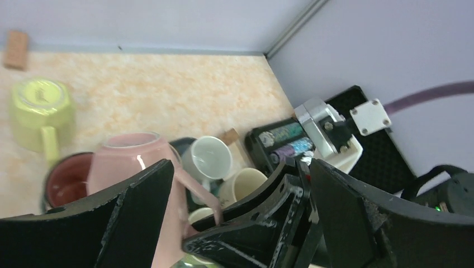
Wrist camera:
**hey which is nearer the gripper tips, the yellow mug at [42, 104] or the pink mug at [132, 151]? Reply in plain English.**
The pink mug is nearer.

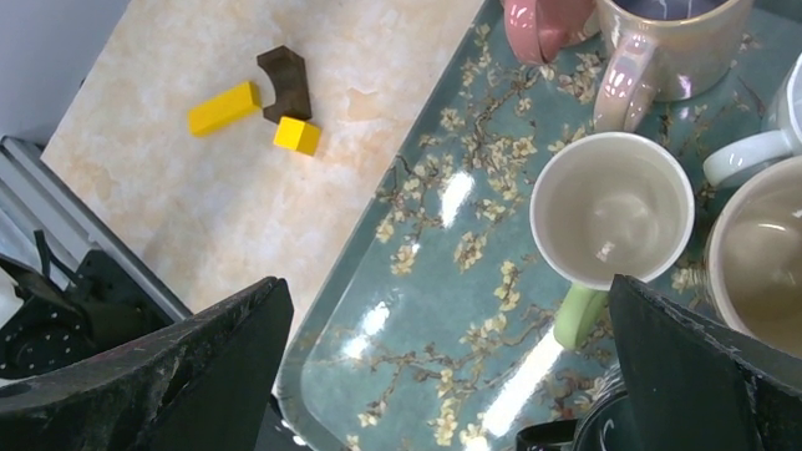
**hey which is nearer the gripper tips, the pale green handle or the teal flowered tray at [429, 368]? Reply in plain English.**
The pale green handle is nearer.

